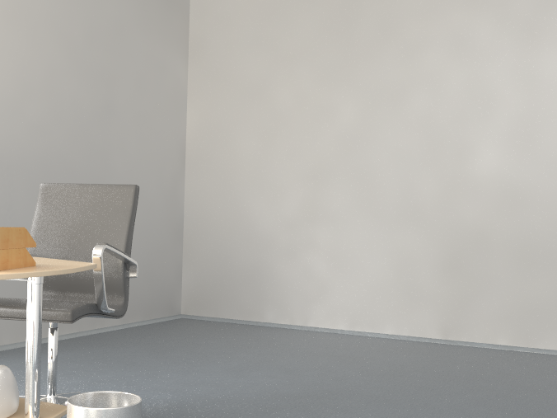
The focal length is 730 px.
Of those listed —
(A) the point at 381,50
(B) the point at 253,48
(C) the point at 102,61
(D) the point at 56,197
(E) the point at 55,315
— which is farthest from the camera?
(B) the point at 253,48

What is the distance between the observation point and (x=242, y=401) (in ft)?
11.7

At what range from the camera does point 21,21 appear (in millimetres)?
4912

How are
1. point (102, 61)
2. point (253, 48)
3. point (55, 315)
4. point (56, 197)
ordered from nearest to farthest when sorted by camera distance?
point (55, 315) → point (56, 197) → point (102, 61) → point (253, 48)

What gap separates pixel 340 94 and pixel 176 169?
1641 mm

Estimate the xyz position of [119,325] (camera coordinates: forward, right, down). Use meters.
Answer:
(5.91, -1.30, 0.95)

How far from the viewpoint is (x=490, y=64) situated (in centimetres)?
571

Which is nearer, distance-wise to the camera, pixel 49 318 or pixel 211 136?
pixel 49 318

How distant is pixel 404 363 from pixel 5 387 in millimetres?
3208

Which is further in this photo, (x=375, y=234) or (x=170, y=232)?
(x=170, y=232)

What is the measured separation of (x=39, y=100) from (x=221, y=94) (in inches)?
78.5

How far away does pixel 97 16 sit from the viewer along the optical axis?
5.64m

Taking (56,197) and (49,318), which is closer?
(49,318)

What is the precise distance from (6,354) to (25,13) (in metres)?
2.28

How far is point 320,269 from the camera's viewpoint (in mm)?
6222

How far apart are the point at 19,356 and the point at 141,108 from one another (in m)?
2.46

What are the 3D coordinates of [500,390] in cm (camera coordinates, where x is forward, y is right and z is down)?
(409, 124, 101)

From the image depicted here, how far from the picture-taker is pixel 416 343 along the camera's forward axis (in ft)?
18.7

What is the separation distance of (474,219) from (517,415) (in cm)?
238

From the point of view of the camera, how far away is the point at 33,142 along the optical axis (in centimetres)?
501

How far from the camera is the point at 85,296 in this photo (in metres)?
3.25

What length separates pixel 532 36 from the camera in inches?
220

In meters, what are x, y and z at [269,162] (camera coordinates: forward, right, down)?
(6.46, -0.09, -0.40)
